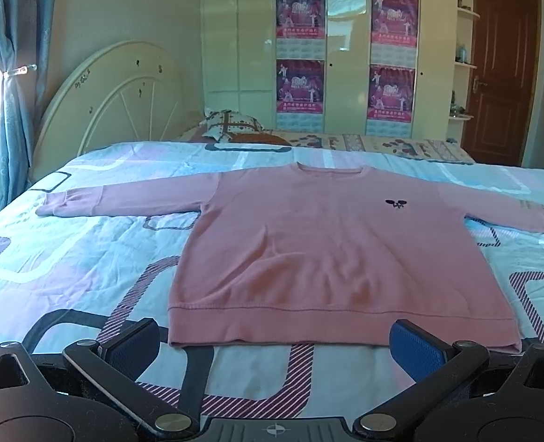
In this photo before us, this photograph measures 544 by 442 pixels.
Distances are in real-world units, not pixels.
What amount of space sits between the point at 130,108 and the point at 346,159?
1.126m

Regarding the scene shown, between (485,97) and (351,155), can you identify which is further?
(485,97)

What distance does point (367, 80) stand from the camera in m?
2.557

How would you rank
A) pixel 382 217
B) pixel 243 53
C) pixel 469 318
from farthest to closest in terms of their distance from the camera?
1. pixel 243 53
2. pixel 382 217
3. pixel 469 318

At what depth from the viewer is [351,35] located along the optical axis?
2397 mm

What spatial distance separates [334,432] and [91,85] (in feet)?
4.827

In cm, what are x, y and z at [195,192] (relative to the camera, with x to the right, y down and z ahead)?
(-15.6, -5.8, 70.8)

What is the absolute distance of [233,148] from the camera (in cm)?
98.2

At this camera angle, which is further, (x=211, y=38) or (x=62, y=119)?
(x=211, y=38)

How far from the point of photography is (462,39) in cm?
256.3

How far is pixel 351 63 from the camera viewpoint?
2.505 metres

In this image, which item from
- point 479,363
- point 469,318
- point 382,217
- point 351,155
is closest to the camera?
point 479,363

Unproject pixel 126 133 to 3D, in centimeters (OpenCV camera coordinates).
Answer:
(-67.4, -41.3, 151.3)

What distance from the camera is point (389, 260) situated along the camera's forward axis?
49.1 centimetres

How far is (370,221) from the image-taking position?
0.602m

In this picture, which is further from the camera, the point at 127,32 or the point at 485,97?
the point at 485,97

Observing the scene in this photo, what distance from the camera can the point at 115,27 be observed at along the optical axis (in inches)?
53.87

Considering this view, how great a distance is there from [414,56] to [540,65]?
64.49 inches

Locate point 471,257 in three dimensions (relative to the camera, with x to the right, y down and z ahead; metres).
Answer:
(0.317, 0.055, 0.494)

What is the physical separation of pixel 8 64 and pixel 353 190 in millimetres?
1003

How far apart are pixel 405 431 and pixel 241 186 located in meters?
0.693

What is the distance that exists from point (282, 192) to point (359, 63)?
224.4 centimetres

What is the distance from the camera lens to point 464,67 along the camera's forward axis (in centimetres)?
267.5
